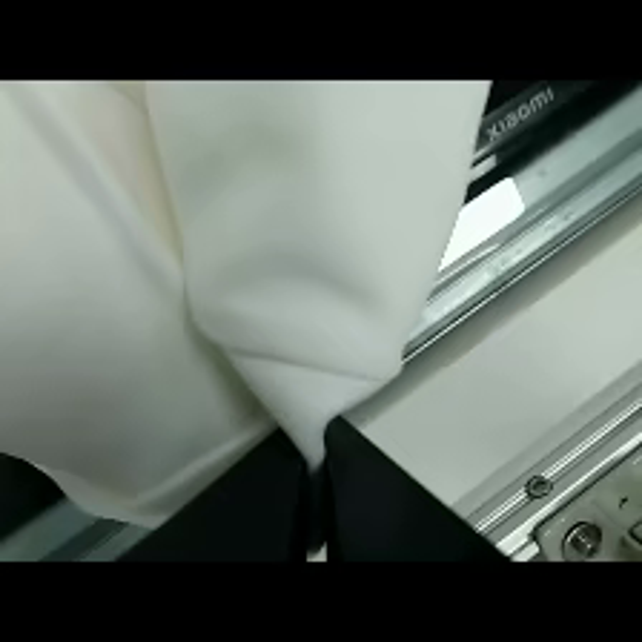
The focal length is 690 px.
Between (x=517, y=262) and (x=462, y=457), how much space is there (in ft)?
0.253

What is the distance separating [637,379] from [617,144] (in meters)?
0.098

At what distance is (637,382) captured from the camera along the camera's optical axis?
282 millimetres

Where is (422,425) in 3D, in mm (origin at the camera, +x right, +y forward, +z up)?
(45, 252, -34)

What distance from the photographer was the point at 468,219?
0.766ft

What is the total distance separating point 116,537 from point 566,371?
0.178m

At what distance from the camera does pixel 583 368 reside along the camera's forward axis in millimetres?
271

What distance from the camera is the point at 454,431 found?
25.9cm

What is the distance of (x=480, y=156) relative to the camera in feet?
0.746

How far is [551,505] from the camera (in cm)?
26.8

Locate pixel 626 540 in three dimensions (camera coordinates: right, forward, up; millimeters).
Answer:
(133, 280, -85)

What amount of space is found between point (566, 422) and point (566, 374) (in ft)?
0.074

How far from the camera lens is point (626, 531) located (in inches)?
10.98

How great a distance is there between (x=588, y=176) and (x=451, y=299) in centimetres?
6.6

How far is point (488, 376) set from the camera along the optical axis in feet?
0.837

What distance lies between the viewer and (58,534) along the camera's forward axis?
0.733ft

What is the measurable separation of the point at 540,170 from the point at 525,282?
40 millimetres

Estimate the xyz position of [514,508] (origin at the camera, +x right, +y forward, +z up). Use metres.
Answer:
(0.085, 0.272, -0.070)
